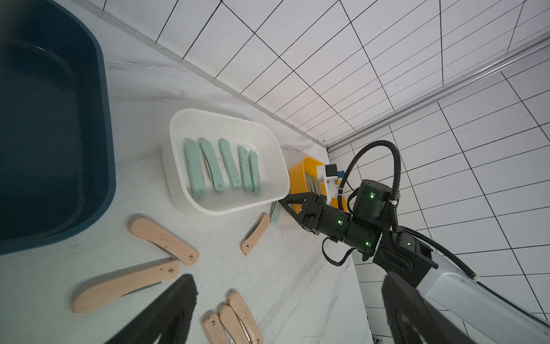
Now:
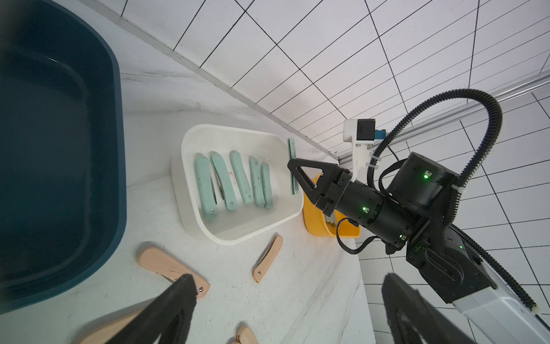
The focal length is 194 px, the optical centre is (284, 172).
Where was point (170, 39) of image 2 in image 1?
[152, 32]
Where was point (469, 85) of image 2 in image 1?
[442, 68]
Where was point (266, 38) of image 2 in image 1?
[243, 27]
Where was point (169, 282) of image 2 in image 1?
[160, 251]
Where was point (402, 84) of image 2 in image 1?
[378, 68]
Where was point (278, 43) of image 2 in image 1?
[255, 31]
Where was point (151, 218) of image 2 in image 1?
[140, 193]
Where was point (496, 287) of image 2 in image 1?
moved
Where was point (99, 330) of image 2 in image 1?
[97, 285]
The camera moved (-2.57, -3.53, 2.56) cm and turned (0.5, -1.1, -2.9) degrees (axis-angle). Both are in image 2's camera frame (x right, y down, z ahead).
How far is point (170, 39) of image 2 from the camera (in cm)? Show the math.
In image 1: (152, 32)
Lens distortion: small, but non-square pixels can throw off triangulation
Depth by eye: about 34.7 cm
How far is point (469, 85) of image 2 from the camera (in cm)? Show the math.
In image 1: (442, 68)
Lens distortion: small, but non-square pixels can throw off triangulation
Depth by eye: about 56.7 cm
